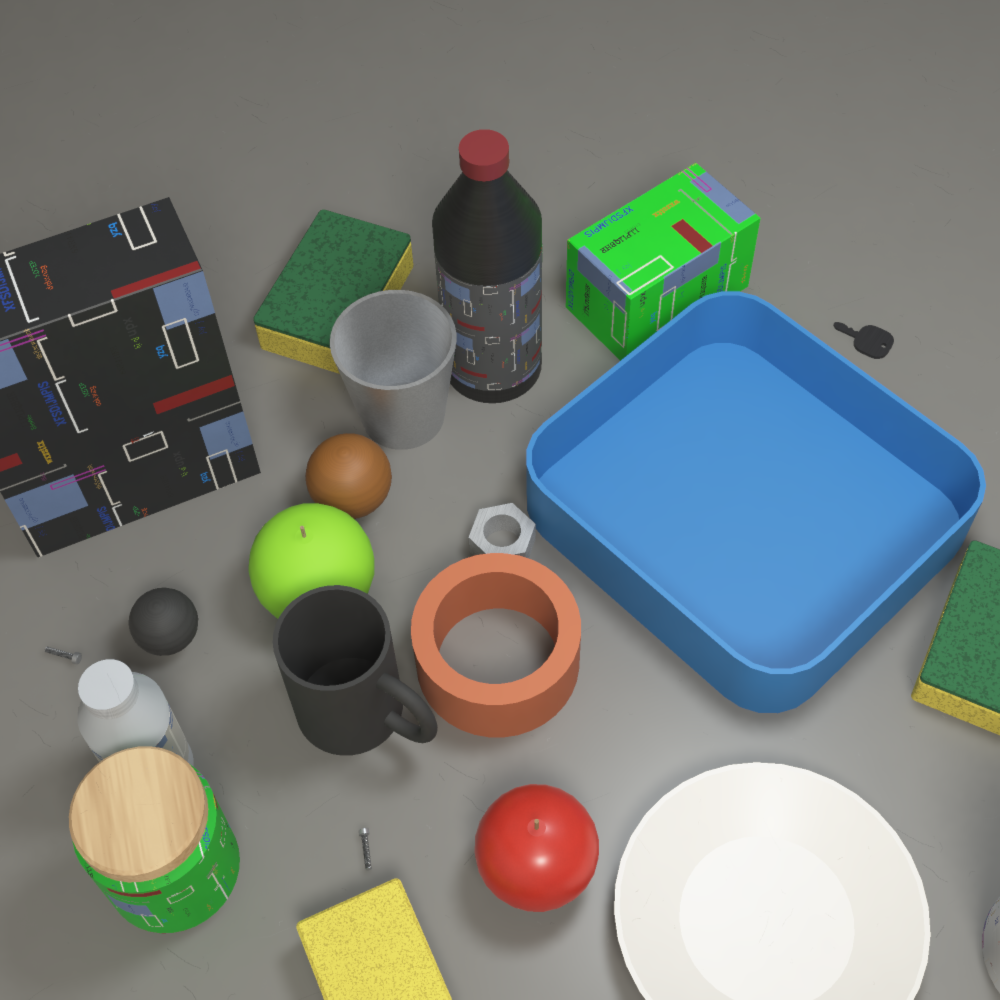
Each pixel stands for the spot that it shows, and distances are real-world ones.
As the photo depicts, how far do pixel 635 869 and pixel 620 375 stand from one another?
0.332m

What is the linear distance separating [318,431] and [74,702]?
24.7 cm

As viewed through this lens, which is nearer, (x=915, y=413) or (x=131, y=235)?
(x=131, y=235)

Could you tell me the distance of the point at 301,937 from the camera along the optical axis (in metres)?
0.828

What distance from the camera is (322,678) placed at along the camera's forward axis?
0.940m

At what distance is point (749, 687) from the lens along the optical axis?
35.48 inches

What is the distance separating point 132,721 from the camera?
2.711ft

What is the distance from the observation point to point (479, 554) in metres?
0.977

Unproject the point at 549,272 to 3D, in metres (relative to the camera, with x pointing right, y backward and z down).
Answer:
(0.037, -1.117, -0.169)

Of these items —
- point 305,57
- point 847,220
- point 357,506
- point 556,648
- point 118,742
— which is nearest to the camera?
point 118,742

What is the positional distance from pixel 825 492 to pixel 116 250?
0.482 meters

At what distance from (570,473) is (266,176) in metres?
0.365

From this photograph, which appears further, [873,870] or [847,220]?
[847,220]

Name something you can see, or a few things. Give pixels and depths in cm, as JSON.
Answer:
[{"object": "sponge", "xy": [329, 284], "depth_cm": 107.0}, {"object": "mug", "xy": [338, 653], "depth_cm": 94.0}]

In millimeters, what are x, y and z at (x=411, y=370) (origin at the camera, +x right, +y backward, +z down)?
(-62, -1051, -91)

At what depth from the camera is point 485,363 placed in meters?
1.015

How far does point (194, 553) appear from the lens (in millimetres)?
995

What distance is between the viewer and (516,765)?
91.0 centimetres
